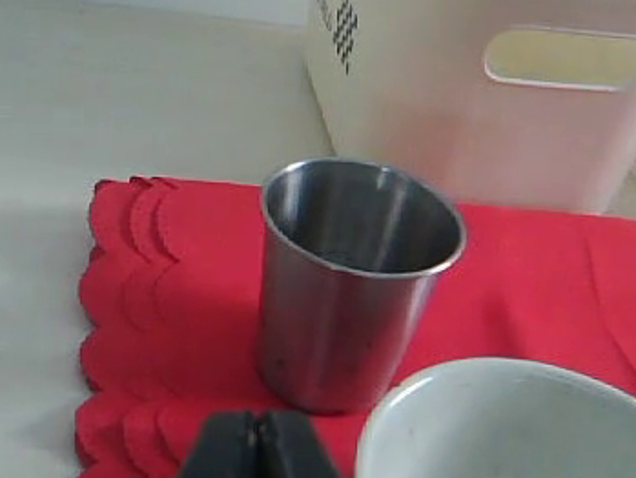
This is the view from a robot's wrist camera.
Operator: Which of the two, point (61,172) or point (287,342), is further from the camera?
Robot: Point (61,172), I'd say.
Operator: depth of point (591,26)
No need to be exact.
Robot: 421 millimetres, roughly.
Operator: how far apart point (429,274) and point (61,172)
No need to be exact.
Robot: My estimate is 241 millimetres.
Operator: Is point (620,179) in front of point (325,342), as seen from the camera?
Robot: no
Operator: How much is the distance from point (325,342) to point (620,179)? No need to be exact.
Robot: 253 millimetres or so.
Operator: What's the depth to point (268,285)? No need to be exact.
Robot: Depth: 325 millimetres.
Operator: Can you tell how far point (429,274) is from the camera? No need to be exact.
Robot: Roughly 301 millimetres.
